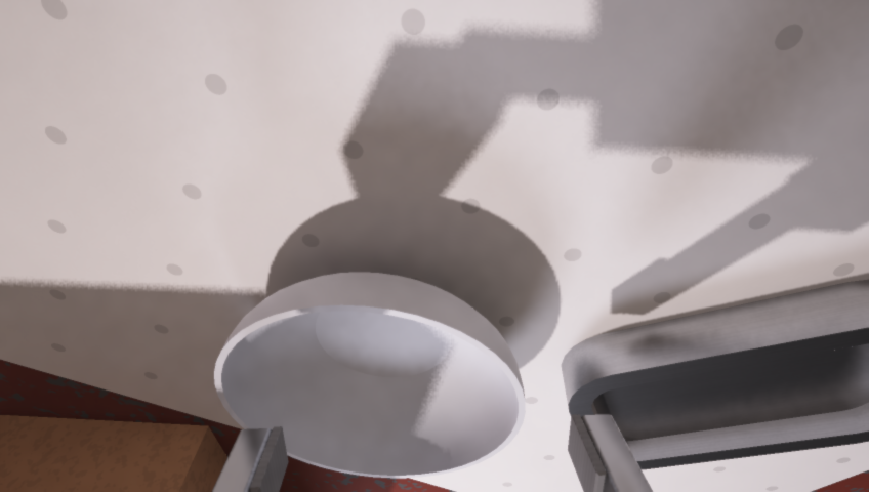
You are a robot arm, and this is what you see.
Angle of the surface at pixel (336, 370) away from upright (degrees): 63°
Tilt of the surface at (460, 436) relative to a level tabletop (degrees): 72°
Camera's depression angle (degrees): 50°
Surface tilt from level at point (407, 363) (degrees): 0°
